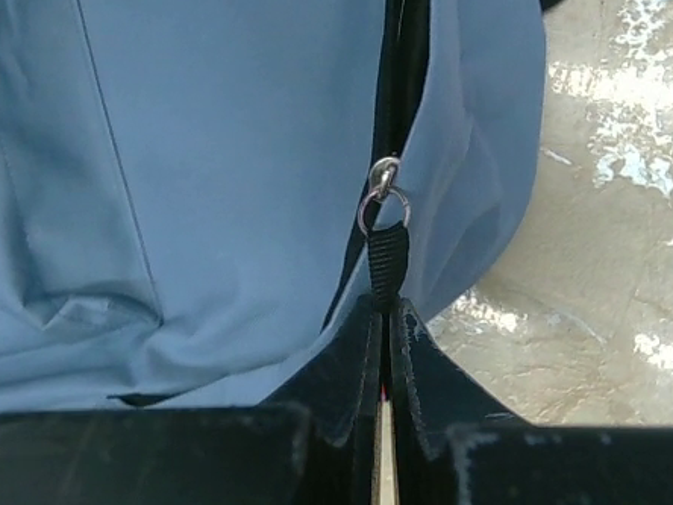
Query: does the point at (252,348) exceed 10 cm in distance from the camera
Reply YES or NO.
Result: YES
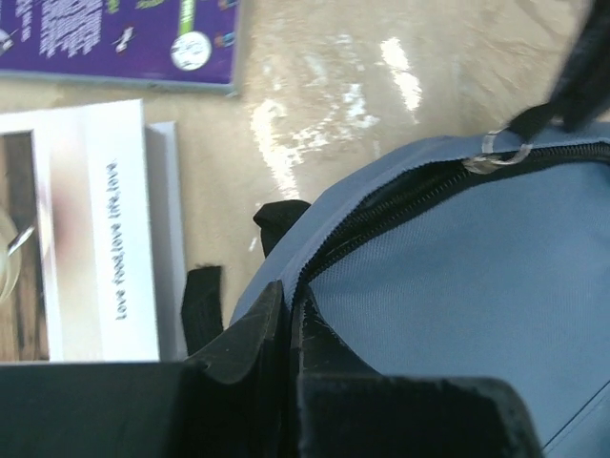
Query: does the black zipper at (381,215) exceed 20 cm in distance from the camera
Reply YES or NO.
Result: NO
